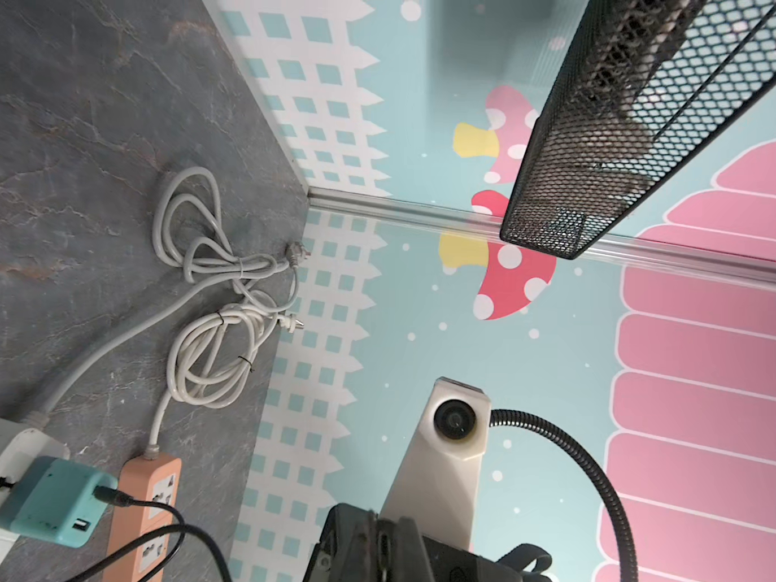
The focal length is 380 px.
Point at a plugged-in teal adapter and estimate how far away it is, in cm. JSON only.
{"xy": [51, 509], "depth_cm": 22.3}
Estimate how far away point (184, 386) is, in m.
0.400
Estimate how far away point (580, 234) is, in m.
0.363
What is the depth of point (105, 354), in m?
0.319
